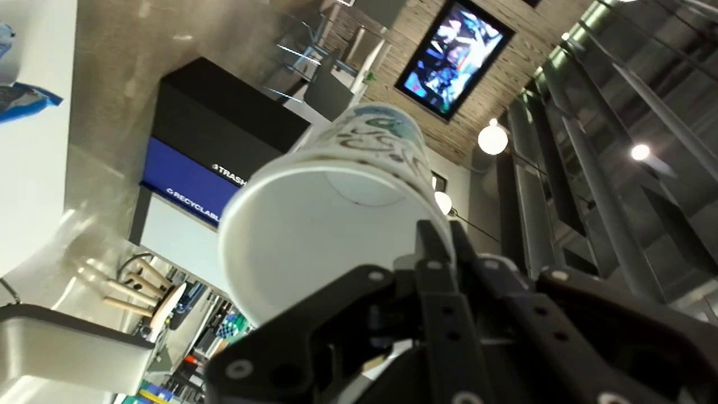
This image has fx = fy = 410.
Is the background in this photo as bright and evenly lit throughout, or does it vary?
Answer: It varies, with bright white areas on the left and a darker ceiling on the right.
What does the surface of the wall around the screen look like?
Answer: It looks like wooden planks with visible grain.
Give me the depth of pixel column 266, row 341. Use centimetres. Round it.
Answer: 9
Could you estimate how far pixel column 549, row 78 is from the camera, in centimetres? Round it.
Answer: 366
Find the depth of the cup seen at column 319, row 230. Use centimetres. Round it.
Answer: 22
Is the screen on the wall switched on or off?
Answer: Switched on
